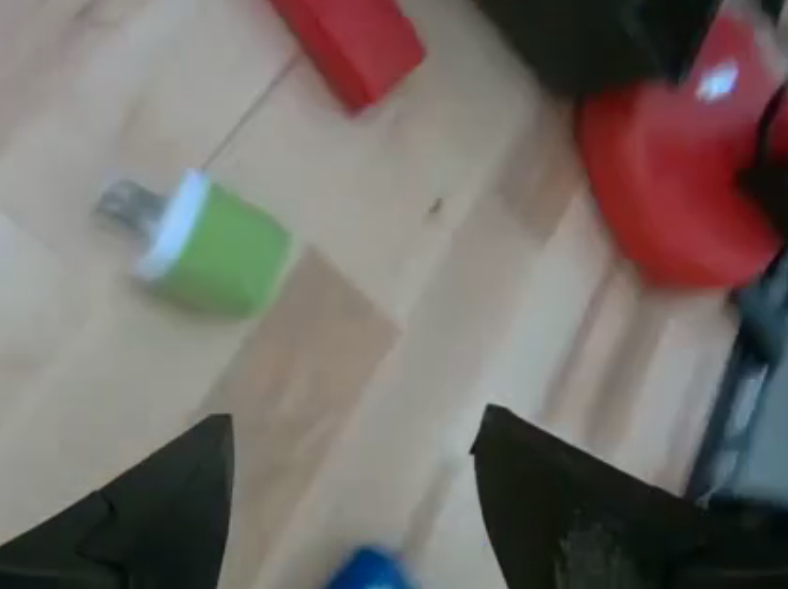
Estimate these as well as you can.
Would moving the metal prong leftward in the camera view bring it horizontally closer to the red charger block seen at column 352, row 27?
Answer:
no
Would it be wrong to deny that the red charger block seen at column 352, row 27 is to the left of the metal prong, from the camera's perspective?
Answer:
no
